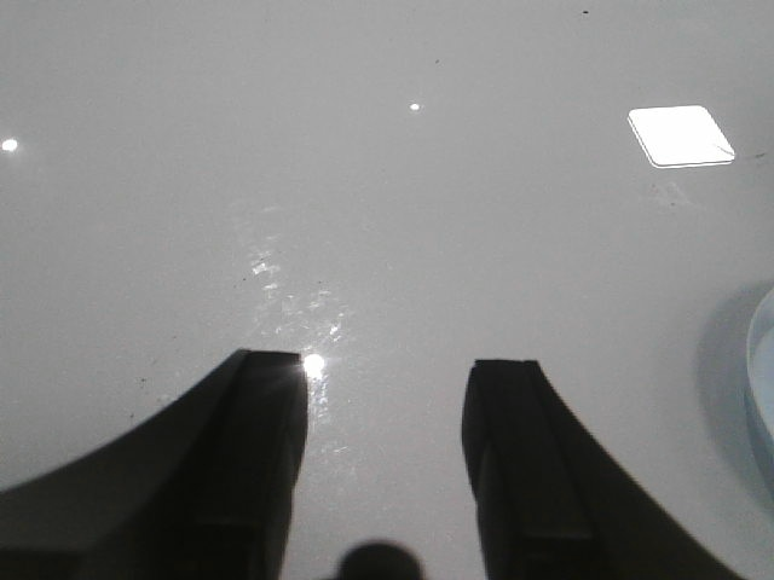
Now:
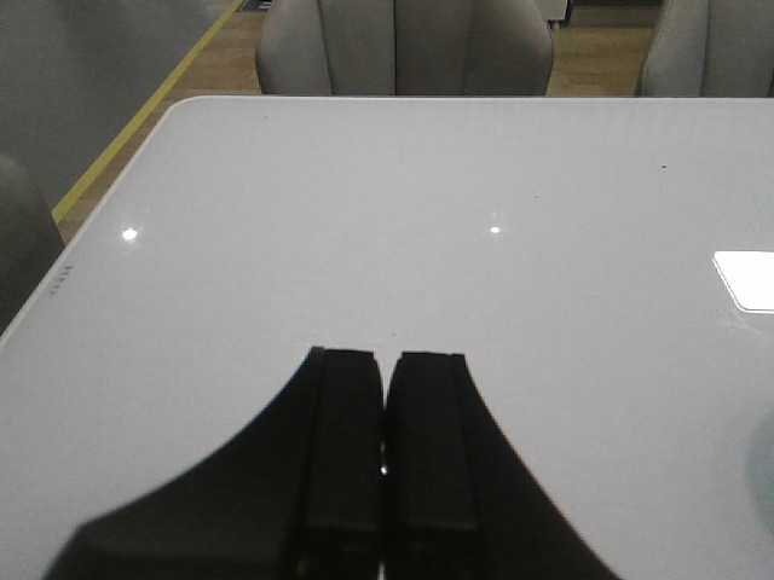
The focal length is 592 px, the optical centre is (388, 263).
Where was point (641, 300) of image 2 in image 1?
[565, 181]
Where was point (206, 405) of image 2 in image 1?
[5, 386]
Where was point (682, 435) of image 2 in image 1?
[621, 347]
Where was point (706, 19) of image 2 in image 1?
out of view
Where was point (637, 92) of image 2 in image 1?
out of view
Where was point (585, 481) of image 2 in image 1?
hidden
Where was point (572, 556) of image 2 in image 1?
on the gripper
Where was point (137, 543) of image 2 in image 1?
on the gripper
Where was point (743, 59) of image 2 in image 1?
out of view
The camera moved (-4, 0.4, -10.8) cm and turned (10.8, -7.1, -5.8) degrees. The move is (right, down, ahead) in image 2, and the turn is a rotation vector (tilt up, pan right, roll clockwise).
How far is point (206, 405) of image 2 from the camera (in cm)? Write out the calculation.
In image 1: (5, 386)
Lens distortion: small
With the camera's turn undone = (5, 386) rotated by (-10.8, 7.1, 5.8) degrees = (70, 459)
Shift in x = 70 - 206 = -136 px
Pixels from centre = 70 - 388 = -318 px
Depth = (focal length × move right - pixels from centre × move ahead) / shift = (592 × (-4) - (-318) × (-10.8)) / (-136) = (-2368 - 3434.4) / (-136) = -5802.4 / (-136) = 42.7 cm
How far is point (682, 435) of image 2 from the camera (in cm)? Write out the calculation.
In image 1: (621, 347)
Lens distortion: small
With the camera's turn undone = (621, 347) rotated by (-10.8, 7.1, 5.8) degrees = (709, 505)
Shift in y = 505 - 435 = 70 px
Pixels from centre = 505 - 263 = 242 px
Depth = (focal length × move down - pixels from centre × move ahead) / shift = (592 × 0.4 - 242 × (-10.8)) / 70 = (236.8 - (-2613.6)) / 70 = 2850.4 / 70 = 40.7 cm
